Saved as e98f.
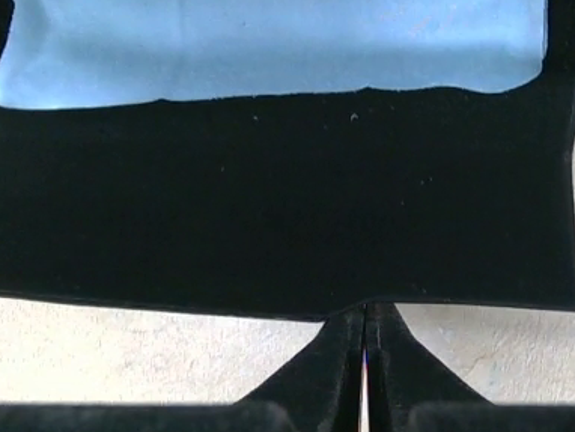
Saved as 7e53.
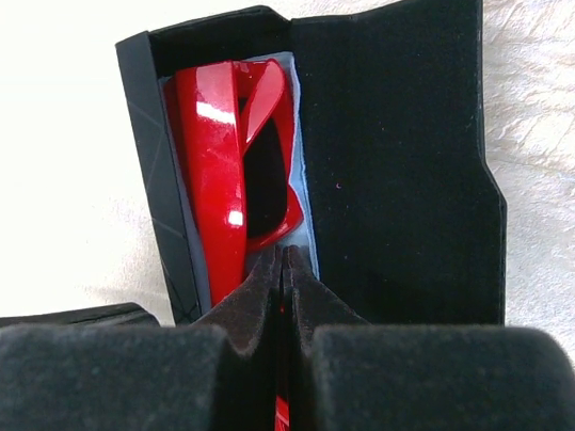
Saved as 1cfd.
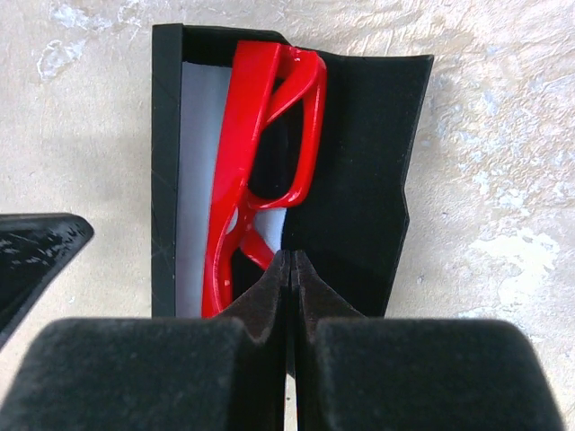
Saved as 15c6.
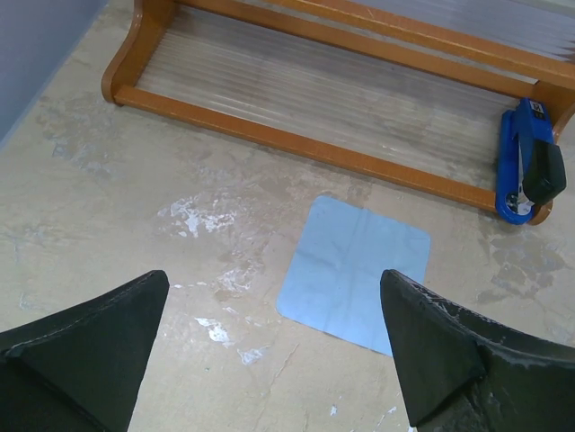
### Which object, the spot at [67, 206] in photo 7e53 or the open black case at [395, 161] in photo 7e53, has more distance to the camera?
The spot at [67, 206] in photo 7e53

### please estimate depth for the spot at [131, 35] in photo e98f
159 mm

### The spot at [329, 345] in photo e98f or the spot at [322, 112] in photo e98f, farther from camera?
The spot at [322, 112] in photo e98f

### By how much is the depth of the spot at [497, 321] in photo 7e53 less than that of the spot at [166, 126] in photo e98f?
51 mm

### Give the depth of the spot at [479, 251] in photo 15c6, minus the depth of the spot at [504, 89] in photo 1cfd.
241 mm

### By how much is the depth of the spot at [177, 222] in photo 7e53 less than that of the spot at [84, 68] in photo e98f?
31 mm

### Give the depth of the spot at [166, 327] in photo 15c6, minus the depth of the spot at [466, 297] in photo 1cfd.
164 mm

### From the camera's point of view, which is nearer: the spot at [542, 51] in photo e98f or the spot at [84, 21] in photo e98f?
The spot at [542, 51] in photo e98f

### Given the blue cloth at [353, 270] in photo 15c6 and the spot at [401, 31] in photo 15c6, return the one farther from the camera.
The blue cloth at [353, 270] in photo 15c6

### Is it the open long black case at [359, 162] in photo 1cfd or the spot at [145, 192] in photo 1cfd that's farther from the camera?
The spot at [145, 192] in photo 1cfd

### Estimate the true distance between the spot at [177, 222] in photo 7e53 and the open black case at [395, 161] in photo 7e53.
70 mm

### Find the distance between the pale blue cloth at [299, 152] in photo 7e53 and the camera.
137 mm

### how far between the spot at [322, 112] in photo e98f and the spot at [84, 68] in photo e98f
62 mm

